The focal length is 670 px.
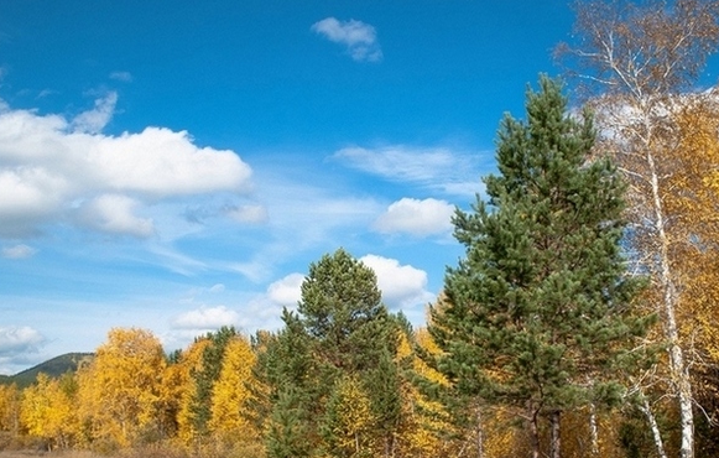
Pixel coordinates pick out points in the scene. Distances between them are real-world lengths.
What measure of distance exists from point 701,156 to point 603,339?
1008cm

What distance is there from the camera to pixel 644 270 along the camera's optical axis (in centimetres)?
1955

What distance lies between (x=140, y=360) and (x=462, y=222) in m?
54.0

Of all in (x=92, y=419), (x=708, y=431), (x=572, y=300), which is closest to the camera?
(x=572, y=300)

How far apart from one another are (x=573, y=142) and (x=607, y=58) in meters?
7.31

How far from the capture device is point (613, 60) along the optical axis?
20.5m

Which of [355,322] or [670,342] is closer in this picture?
[670,342]

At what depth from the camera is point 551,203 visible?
1509 centimetres

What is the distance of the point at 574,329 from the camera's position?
44.5 ft

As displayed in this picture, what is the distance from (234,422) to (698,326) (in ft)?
131

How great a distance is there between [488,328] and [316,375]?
1939cm

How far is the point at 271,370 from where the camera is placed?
33.6m

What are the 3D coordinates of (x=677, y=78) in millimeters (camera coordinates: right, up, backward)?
(9853, 4661, -20093)

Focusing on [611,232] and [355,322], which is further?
[355,322]

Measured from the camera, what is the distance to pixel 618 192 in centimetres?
1487

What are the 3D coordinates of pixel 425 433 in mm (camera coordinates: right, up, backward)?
(3016, -9412, -29923)

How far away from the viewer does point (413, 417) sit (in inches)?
1261

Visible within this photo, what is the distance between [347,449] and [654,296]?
12892 millimetres

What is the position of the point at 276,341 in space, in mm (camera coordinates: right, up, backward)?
(-4429, -6086, -36255)

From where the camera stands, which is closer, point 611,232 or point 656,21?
point 611,232

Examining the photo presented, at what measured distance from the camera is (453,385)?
49.0 feet

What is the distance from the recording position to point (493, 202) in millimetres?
15561

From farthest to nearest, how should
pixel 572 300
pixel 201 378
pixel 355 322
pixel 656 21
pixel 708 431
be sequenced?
pixel 201 378
pixel 355 322
pixel 708 431
pixel 656 21
pixel 572 300
